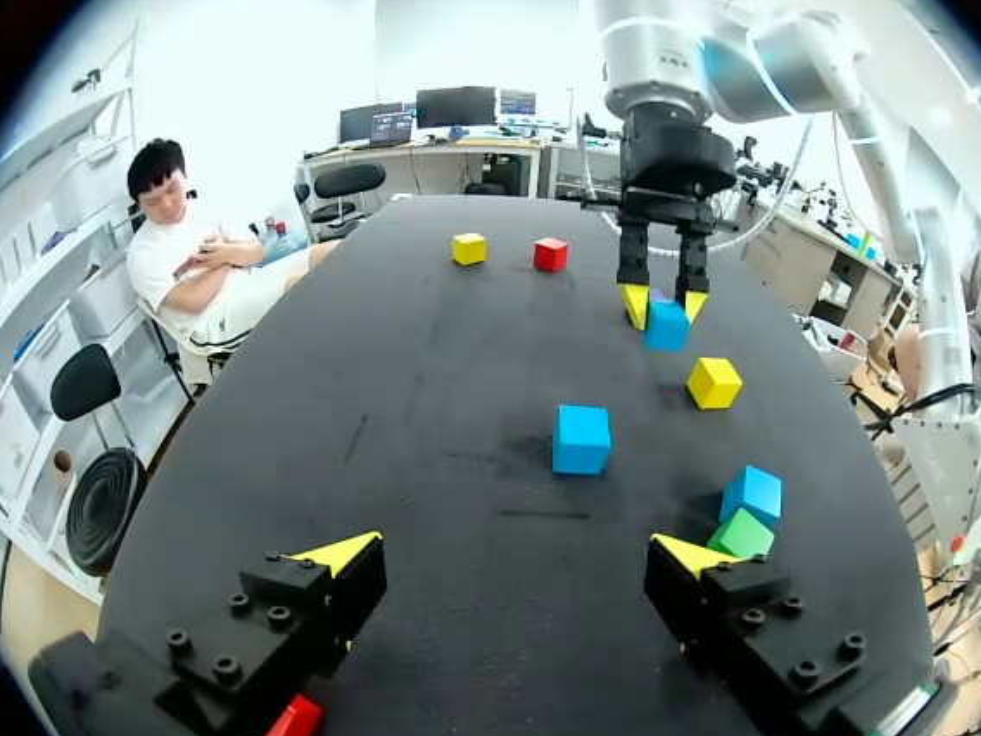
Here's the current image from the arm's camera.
Which side of the green cube @ <741, 536> is the inner side, facing the blue cube @ <579, 450>, in the image, left or right?
1. left
2. right
1. left
Would the green cube @ <741, 536> appear on the right or left if this photo were shown unmirrored?
1. right
2. left
1. right
If the red cube @ <550, 247> were nudged slightly to the left in the image, would the gap between it and the yellow cube @ <714, 382> in the photo shrink?
1. yes
2. no
2. no
If this photo were converted to a disparity image with closer points shown lighter, which would be darker, the green cube @ <741, 536> or the red cube @ <550, 247>?
1. the red cube
2. the green cube
1. the red cube
